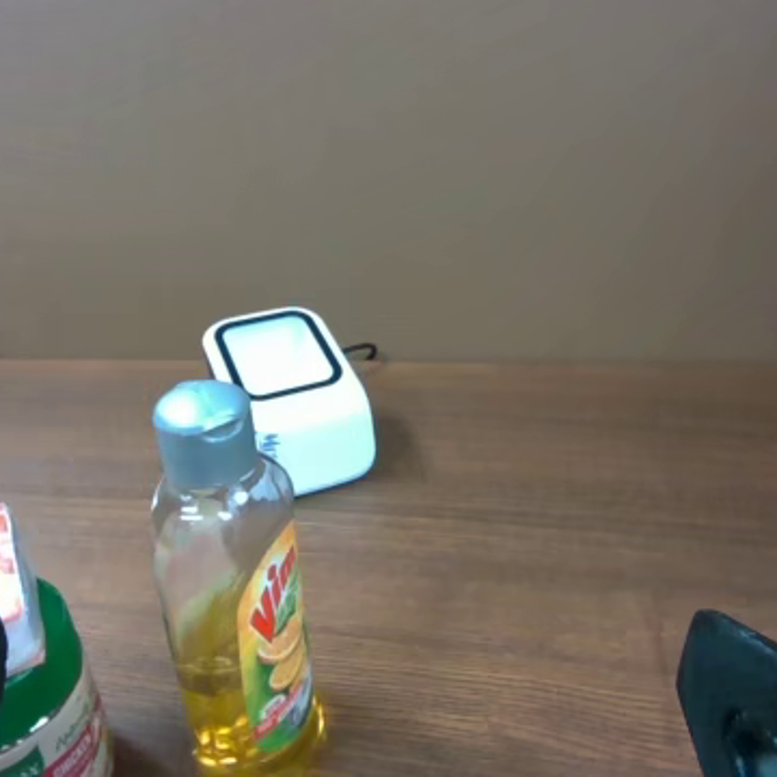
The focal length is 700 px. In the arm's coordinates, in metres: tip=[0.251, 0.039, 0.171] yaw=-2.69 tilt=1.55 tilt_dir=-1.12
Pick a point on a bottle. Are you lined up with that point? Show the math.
Bottle: at (227, 564)
Going straight down, the gripper lands: below the image
Gap right in the image ≈ -0.042 m
Gap up in the image ≈ 0.110 m
Image right, in the arm's axes = (cos(yaw), sin(yaw)) = (cos(-2.69), sin(-2.69)) = (-0.900, -0.436)
Image up, in the arm's axes = (-sin(yaw), cos(yaw)) = (0.436, -0.900)
Move = gap right × image right + gap up × image up = -0.042 × (-0.900, -0.436) + 0.110 × (0.436, -0.900) = (0.086, -0.081) m
Goal = tip + move = (0.251, 0.039) + (0.086, -0.081) = (0.337, -0.042) m
Length of the move = √(0.086² + (-0.081)²) = 0.118 m
Lined up (within 0.02 m)? 0.118 ≥ 0.02, so no
